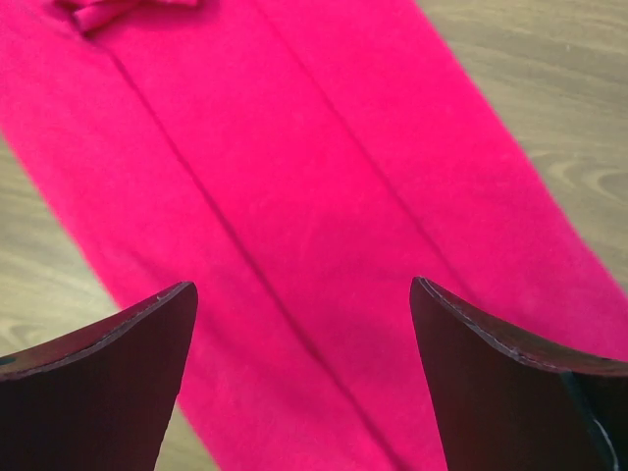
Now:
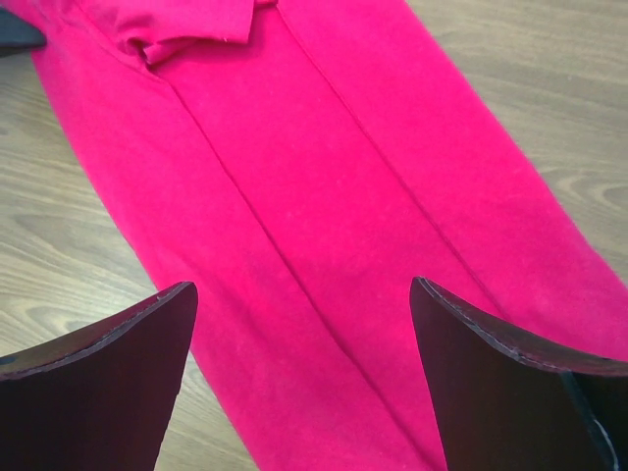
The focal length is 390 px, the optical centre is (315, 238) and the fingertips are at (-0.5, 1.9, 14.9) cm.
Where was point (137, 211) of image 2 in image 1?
[80, 204]
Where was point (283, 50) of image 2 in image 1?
[241, 15]
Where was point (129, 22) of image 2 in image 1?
out of view
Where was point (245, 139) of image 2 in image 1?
[201, 120]
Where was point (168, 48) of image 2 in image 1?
[105, 12]
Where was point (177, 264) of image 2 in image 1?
[127, 263]
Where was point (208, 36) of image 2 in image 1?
out of view
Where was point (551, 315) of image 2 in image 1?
[538, 315]
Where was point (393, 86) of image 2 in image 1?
[369, 59]
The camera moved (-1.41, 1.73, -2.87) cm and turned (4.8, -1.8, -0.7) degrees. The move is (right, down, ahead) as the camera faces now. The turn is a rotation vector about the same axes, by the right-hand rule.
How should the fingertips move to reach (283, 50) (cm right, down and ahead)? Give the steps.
Same point in image 1: (241, 15)
Lens distortion: small
With the camera's turn undone = (241, 15) rotated by (-4.8, 1.8, 0.7) degrees = (259, 57)
Disparity in x = 259 - 283 = -24 px
Pixels from centre = 259 - 315 = -56 px
Depth = (focal length · move right - pixels from centre · move ahead) / disparity = (390 · (-1.41) - (-56) · (-2.87)) / (-24) = (-549.9 - 160.72) / (-24) = -710.62 / (-24) = 29.6 cm
Right of the camera = (x - centre x) · depth / focal length = (283 - 315) · 29.6 / 390 = -2.4 cm
Down from the camera = (y - centre y) · depth / focal length = (50 - 238) · 29.6 / 390 = -14.3 cm
Offset = (right, down, depth) - fingertips = (-2.4, -14.3, 29.6) - (-0.5, 1.9, 14.9) = (-1.9, -16.2, 14.7) cm
Between the fingers? no
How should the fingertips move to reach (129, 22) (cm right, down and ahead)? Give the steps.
Same point in image 1: out of view, so can't triangulate
Depth by eye ≈ 28.5 cm
Right of the camera ≈ -13.9 cm
Down from the camera ≈ -16.1 cm
Offset = (right, down, depth) - fingertips = (-13.9, -16.1, 28.5) - (-0.5, 1.9, 14.9) = (-13.4, -18.0, 13.6) cm
Between the fingers? no
